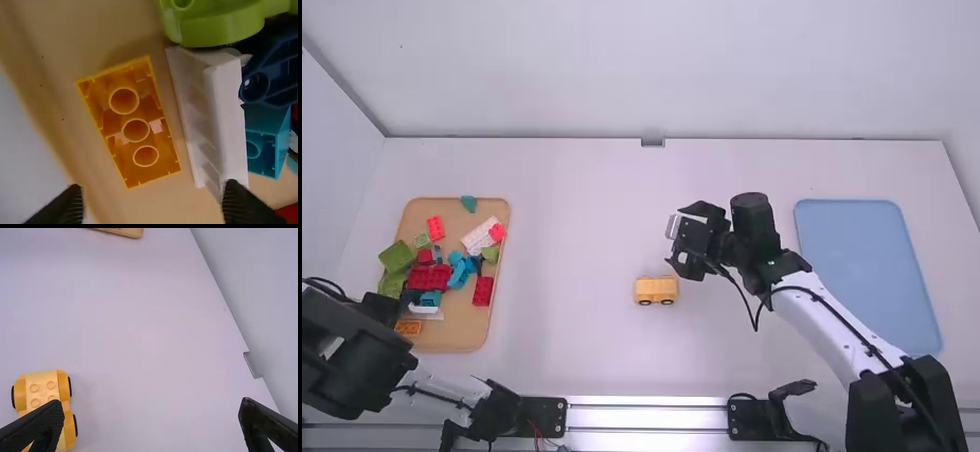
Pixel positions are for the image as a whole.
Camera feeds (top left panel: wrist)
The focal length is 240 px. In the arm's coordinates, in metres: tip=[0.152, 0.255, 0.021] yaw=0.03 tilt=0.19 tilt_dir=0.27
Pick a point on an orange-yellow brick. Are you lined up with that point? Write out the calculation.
Orange-yellow brick: pixel (135, 131)
Going straight down, the gripper lands at: (141, 150)
Error right in the picture ≈ -0.003 m
Error up in the picture ≈ 0.010 m
Picture right, in the arm's axes = (cos(yaw), sin(yaw)) = (cos(0.03), sin(0.03)) = (1.000, 0.030)
Picture up, in the arm's axes = (-sin(yaw), cos(yaw)) = (-0.030, 1.000)
Move = error right · picture right + error up · picture up = -0.003 · (1.000, 0.030) + 0.010 · (-0.030, 1.000) = (-0.003, 0.010) m
Target = tip + move = (0.152, 0.255) + (-0.003, 0.010) = (0.149, 0.265) m
Length of the move = √((-0.003)² + 0.010²) = 0.010 m
Lined up (within 0.02 m)? 0.010 < 0.02, so yes
